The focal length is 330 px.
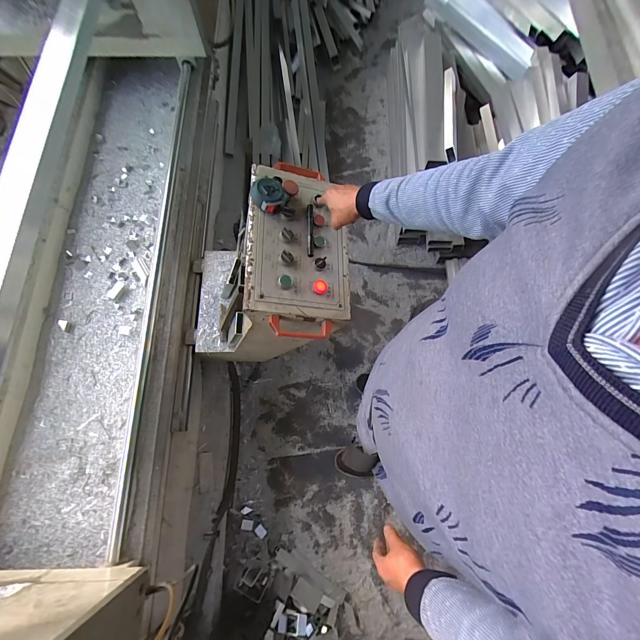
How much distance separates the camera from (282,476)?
4.252ft

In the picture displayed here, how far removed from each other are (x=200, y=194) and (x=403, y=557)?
1.340 meters

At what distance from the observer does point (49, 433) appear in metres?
0.989

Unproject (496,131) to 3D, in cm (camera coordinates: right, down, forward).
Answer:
(87.8, -93.6, 165.2)

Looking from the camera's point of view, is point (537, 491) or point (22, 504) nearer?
point (537, 491)

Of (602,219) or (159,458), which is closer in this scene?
(602,219)

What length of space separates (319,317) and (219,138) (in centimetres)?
140.9

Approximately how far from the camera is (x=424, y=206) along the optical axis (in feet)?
1.739

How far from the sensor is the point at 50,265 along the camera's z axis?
3.846 ft

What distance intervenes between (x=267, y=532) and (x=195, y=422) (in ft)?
1.597

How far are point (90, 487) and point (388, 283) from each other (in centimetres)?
133.0

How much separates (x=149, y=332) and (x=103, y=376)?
240 mm

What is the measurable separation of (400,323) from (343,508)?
31.20 inches

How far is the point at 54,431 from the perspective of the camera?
0.990 meters

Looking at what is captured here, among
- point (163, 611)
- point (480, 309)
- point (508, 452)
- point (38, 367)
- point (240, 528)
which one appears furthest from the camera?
point (240, 528)

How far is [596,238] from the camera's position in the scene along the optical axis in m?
0.187

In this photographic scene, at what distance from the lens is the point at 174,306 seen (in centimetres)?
106.2

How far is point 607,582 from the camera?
15.6 centimetres

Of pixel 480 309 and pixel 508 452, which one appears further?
pixel 480 309

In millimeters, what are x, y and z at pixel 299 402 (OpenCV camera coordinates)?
(-85, 348, 1402)

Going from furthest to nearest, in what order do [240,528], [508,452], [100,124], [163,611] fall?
[100,124] > [240,528] > [163,611] > [508,452]

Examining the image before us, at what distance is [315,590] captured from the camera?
3.684ft

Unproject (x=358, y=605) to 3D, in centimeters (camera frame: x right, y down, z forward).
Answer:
(13.2, 97.4, 113.3)
